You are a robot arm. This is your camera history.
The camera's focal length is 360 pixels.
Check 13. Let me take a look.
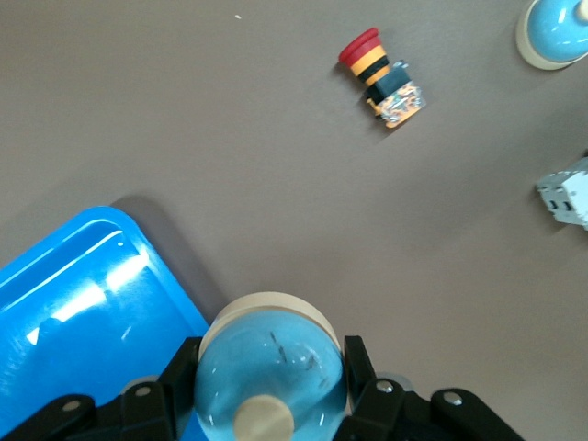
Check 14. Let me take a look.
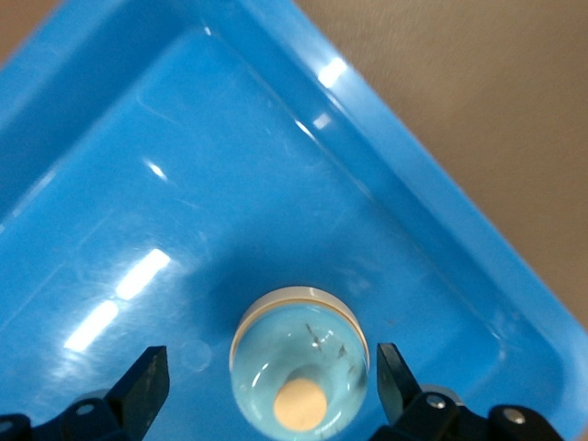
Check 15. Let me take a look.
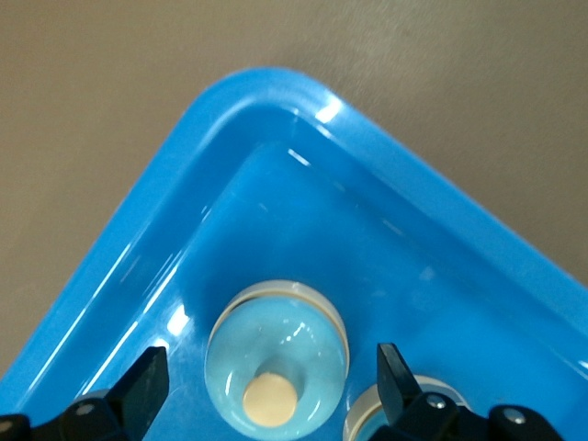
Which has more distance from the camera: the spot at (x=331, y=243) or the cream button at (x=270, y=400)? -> The spot at (x=331, y=243)
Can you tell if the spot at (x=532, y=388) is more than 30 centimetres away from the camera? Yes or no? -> No
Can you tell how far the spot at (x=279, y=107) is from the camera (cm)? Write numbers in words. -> Thirteen centimetres
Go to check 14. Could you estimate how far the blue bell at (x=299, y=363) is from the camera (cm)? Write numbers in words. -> Fourteen centimetres
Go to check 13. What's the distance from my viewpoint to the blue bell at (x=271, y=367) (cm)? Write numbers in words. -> Twelve centimetres
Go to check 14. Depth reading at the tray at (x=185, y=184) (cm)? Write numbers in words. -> Sixteen centimetres
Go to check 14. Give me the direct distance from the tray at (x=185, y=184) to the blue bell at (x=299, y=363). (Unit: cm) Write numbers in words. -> Nine centimetres
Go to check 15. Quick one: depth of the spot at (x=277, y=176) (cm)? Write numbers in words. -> Sixteen centimetres
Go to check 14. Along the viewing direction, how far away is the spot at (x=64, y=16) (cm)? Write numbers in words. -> Twelve centimetres
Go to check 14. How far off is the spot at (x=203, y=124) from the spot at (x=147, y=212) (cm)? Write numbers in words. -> Five centimetres
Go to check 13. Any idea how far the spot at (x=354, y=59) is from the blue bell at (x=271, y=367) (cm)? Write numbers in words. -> Twenty-five centimetres
